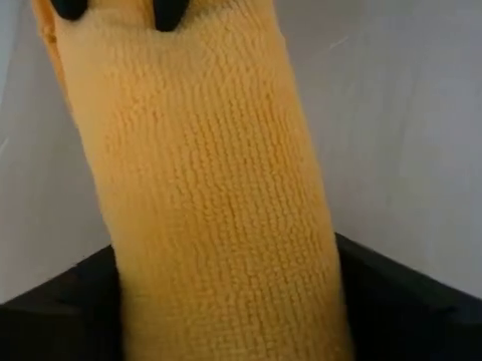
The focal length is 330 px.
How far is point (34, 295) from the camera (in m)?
0.060
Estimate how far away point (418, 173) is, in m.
0.087
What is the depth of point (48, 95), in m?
0.097
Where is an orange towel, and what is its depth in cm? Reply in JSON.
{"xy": [182, 94], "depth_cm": 6.7}
